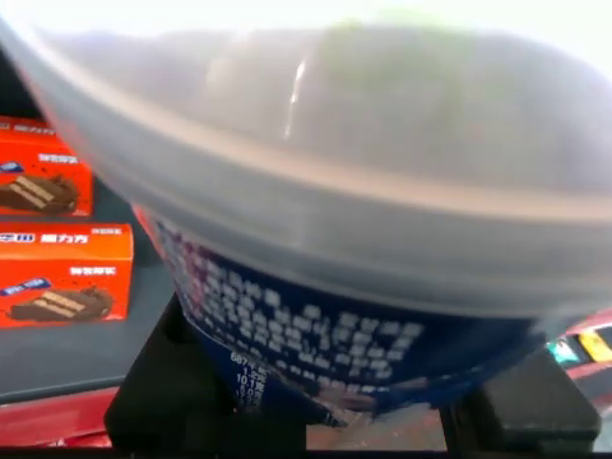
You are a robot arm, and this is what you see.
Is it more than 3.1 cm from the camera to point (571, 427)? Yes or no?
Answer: yes
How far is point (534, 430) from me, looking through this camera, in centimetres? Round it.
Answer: Point (534, 430) sits about 7 cm away.
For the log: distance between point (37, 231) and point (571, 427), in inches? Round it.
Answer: The distance is about 14 in.
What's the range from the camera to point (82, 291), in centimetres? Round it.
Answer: 34 cm.
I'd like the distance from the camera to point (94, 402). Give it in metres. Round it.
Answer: Approximately 0.34 m.
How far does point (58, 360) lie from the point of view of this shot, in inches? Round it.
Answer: I'd say 14 in.
